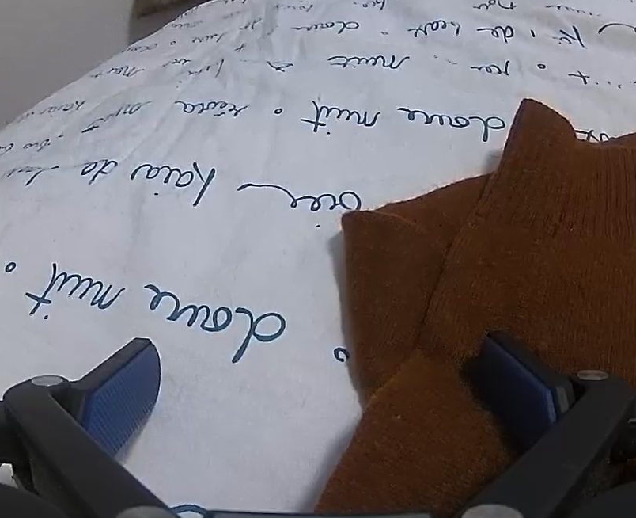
What's the straight distance from the spot at pixel (584,245) over to the spot at pixel (388,161) in meters? Reply in plain English. Answer: The direct distance between the spot at pixel (584,245) and the spot at pixel (388,161) works out to 0.091 m.
I'd like to know the distance between the spot at pixel (180,221) and the spot at pixel (286,299). Use meters. Reply in plain English. Answer: The straight-line distance between the spot at pixel (180,221) and the spot at pixel (286,299) is 0.059 m.
Find the depth of the spot at pixel (217,93). Use meters. Reply in plain English. Answer: The spot at pixel (217,93) has a depth from the camera of 0.303 m.
